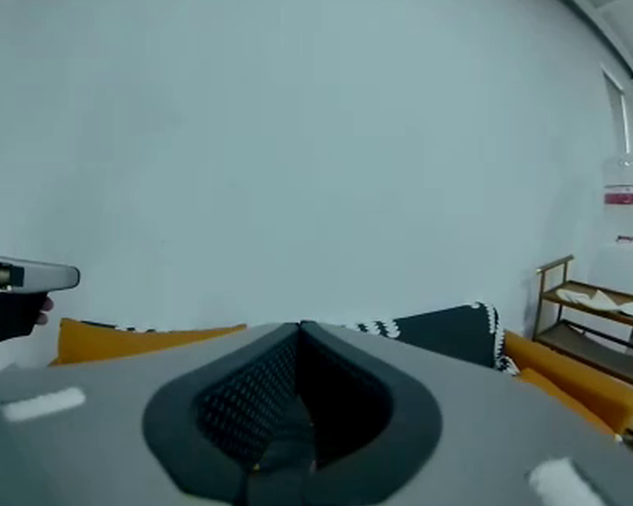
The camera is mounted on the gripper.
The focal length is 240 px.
what is distance of the spot at pixel [85, 318] to the camera 60.8 centimeters
I'd like the distance from the camera to the spot at pixel [143, 44]. 47.7 centimeters
Compare the spot at pixel [487, 218] with the spot at pixel [286, 255]: which one is closer to the camera? the spot at pixel [286, 255]
Quick one: the spot at pixel [429, 206] or the spot at pixel [473, 287], which is farther out from the camera? the spot at pixel [473, 287]
